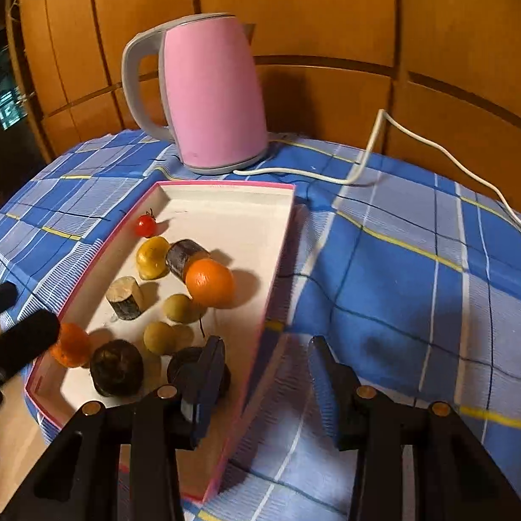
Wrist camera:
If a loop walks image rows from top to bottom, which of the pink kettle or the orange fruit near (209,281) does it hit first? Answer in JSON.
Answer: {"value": "the pink kettle"}
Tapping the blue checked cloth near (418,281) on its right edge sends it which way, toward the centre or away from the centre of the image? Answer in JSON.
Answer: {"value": "toward the centre"}
